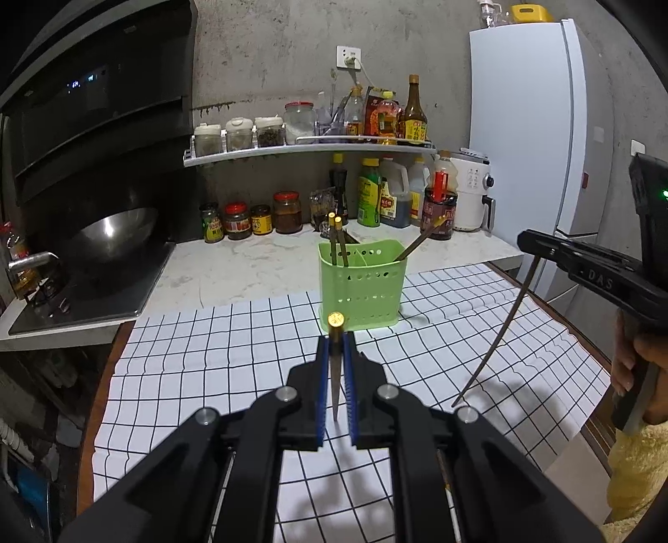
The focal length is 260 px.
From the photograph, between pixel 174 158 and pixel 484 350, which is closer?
pixel 484 350

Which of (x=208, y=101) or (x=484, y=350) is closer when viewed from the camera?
(x=484, y=350)

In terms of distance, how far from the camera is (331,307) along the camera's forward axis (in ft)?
1.360

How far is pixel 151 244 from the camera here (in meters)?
0.645

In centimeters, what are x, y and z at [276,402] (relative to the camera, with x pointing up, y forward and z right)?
(-3.8, 7.4, -1.8)

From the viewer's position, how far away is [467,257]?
27.56 inches

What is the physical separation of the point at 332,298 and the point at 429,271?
1.088 ft

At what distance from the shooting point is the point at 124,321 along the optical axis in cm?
43.1

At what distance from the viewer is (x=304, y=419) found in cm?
7.1

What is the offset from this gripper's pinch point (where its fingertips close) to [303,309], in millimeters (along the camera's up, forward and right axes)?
(-19, 363, -58)

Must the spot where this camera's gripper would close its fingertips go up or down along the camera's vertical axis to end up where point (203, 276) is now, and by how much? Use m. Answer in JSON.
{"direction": "up", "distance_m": 0.047}

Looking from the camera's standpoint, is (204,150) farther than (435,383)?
Yes

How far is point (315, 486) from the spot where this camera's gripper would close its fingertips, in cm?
20.9

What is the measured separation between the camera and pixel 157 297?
52.0cm

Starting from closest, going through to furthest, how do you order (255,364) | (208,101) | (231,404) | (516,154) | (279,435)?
(279,435) < (231,404) < (255,364) < (208,101) < (516,154)

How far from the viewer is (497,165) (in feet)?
2.570

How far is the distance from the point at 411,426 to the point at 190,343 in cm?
43.5

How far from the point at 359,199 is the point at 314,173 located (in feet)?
0.604

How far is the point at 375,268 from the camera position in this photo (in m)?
0.386

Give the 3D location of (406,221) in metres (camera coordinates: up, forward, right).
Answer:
(0.218, 0.890, 0.264)

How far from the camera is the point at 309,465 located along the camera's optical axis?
0.238 m

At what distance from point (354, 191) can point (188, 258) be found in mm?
604

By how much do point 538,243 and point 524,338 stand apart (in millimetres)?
344

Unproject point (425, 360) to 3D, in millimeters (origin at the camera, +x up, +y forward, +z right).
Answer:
(-126, 381, 148)

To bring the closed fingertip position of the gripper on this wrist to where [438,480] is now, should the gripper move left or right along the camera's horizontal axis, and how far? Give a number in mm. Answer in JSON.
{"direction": "right", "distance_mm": 25}

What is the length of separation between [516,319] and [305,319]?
447mm

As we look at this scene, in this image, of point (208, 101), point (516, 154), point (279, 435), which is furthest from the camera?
point (516, 154)
